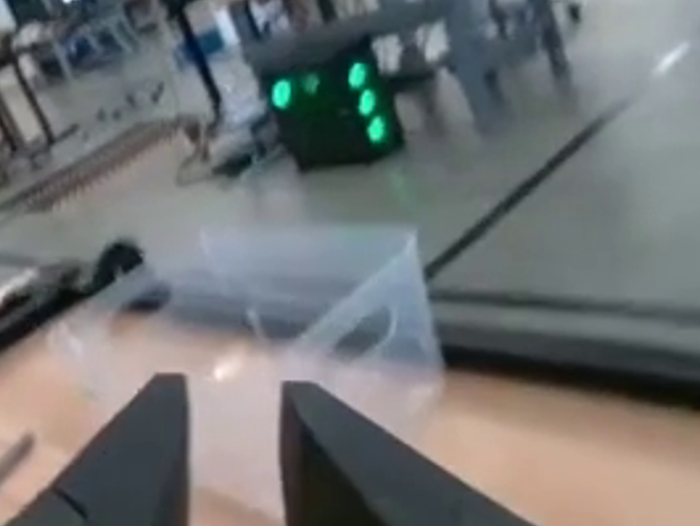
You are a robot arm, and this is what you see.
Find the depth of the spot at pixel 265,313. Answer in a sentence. The spot at pixel 265,313 lies at roughly 1.9 ft from the camera.
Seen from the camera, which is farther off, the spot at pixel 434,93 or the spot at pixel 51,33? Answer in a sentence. As for the spot at pixel 434,93 and the spot at pixel 51,33, the farther away is the spot at pixel 51,33.
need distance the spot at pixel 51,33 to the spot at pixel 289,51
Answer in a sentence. The vector from the spot at pixel 51,33 to the spot at pixel 289,51 has a length of 7.2 ft.
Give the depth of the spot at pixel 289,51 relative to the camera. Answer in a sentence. Measured from the camera, the spot at pixel 289,51 is 11.9 ft away.
